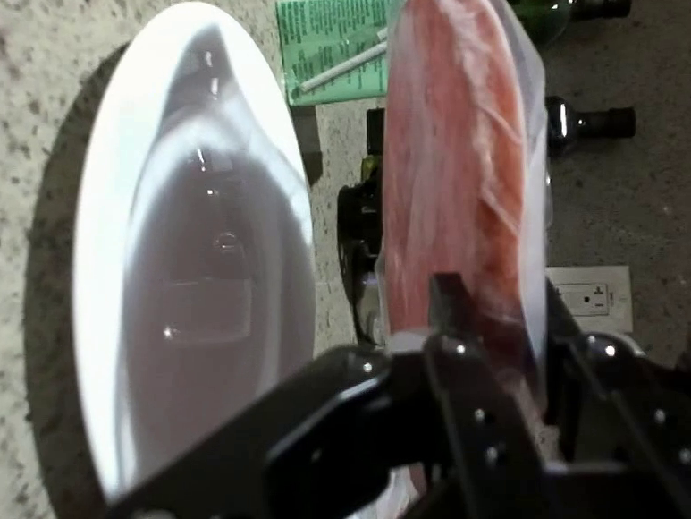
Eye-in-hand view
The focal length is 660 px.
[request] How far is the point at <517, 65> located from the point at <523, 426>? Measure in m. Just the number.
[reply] 0.087
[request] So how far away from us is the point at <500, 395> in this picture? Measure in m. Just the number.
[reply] 0.103
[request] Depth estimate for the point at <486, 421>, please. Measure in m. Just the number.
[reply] 0.097
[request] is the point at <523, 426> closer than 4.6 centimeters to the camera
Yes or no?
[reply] no
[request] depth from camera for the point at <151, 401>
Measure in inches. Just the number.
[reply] 9.0
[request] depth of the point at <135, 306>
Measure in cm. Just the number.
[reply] 22.2
